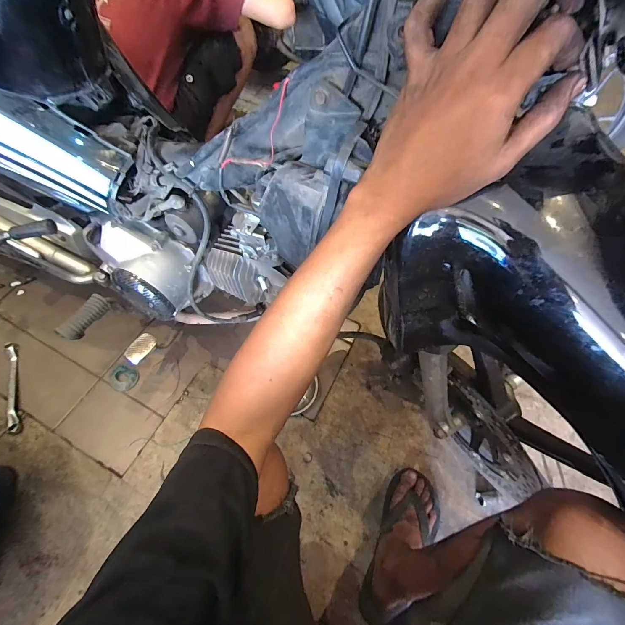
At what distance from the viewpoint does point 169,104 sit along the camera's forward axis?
0.906 metres

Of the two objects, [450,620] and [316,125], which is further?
[450,620]

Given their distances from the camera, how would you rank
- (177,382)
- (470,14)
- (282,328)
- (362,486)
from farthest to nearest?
1. (177,382)
2. (362,486)
3. (282,328)
4. (470,14)

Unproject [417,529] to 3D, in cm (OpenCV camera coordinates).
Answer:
(20.7, 42.7, 64.7)

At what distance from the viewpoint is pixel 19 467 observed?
70.9 cm

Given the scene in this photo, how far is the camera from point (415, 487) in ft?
2.278

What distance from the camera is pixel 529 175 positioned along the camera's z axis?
0.219m

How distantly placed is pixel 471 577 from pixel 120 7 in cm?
127.3

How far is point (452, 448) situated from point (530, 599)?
1.575ft

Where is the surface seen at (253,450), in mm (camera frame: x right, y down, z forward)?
(-51, 119, 276)

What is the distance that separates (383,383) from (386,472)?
0.671 feet

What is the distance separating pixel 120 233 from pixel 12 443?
2.074ft

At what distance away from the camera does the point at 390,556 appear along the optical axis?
595 mm

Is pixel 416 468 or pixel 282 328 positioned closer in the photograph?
pixel 282 328

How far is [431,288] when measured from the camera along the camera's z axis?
0.934ft

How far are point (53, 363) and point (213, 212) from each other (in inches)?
26.55

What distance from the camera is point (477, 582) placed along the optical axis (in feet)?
1.172

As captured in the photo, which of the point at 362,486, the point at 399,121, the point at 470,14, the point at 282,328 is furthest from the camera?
the point at 362,486

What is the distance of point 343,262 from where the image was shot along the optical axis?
0.235 metres

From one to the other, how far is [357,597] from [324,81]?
0.842m

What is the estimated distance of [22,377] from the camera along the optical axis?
2.622ft

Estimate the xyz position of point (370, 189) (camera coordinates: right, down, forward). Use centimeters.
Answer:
(4.1, -8.8, 22.9)

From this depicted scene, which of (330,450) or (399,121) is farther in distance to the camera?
(330,450)
